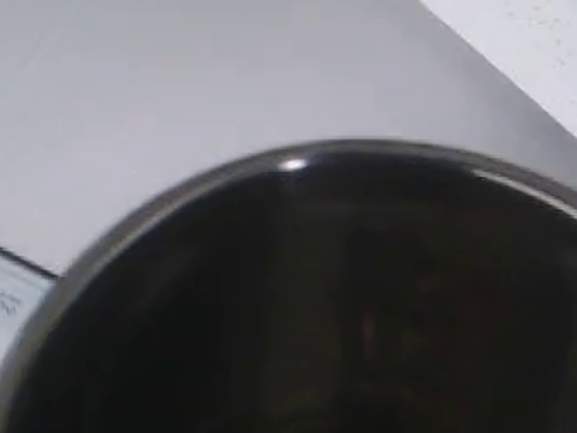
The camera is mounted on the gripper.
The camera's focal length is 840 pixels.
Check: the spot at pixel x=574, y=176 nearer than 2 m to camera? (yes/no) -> Yes.
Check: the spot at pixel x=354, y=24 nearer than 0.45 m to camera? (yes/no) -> No.
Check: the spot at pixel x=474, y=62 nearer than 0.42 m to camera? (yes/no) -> No.
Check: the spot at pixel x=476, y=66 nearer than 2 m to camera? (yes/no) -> Yes.
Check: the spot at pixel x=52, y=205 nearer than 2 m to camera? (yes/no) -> Yes.
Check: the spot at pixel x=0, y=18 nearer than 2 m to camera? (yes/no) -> Yes.
